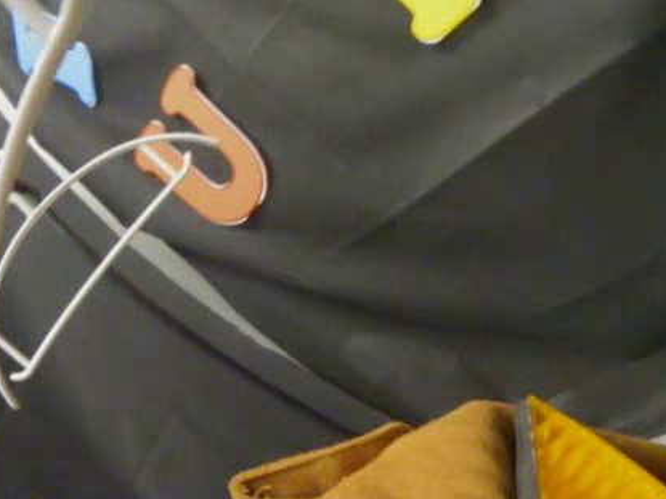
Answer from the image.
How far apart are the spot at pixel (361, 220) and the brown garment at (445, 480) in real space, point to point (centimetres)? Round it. 74 centimeters
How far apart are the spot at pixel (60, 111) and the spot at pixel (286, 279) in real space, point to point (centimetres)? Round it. 65 centimeters
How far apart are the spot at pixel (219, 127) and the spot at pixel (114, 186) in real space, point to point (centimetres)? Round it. 36 centimeters
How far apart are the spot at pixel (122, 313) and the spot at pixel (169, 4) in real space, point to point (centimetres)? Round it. 65 centimeters
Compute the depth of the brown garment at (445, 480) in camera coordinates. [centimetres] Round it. 10 centimeters
